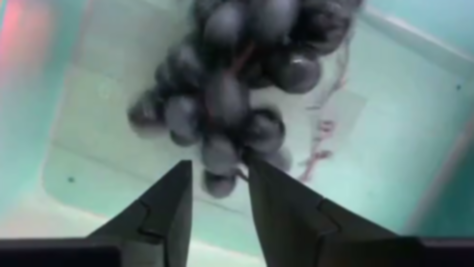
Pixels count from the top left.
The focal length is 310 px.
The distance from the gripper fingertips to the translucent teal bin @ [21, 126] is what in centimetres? The gap between the jaw tips and the translucent teal bin @ [21, 126] is about 12.4 cm.
